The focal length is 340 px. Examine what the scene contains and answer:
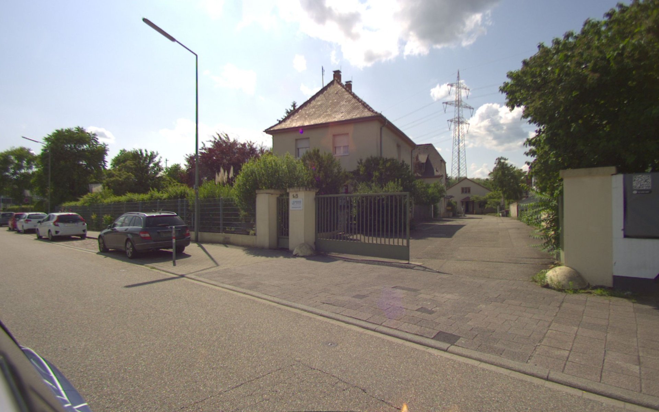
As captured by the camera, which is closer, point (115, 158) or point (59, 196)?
point (59, 196)

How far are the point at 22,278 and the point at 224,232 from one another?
720 centimetres

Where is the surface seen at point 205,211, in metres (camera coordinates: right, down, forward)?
(-5.55, 0.31, 15.95)

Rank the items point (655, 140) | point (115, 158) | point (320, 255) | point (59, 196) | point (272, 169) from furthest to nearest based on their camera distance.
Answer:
point (115, 158)
point (59, 196)
point (272, 169)
point (320, 255)
point (655, 140)

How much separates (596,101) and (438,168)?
48045mm

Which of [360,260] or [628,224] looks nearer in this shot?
[628,224]

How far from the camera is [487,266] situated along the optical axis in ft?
28.5

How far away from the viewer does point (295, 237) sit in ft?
45.8

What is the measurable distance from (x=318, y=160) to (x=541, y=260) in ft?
31.8

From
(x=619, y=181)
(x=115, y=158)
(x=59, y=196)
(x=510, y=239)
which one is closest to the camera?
(x=619, y=181)

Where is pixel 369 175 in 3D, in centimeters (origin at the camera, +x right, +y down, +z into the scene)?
(272, -173, 2083)

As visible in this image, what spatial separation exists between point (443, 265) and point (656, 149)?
4669 millimetres

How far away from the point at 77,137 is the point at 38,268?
131 feet

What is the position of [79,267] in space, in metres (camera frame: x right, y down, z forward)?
(-6.67, 1.65, 9.31)

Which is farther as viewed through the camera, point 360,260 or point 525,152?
point 360,260

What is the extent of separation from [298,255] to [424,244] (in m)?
5.80

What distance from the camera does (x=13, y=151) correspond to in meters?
57.8

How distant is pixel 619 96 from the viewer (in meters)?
5.88

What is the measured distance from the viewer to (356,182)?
19.5m

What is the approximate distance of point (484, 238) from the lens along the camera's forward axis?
15.3m

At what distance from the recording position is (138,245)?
10.6 m

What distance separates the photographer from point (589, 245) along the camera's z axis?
247 inches

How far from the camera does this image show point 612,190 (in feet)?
20.0
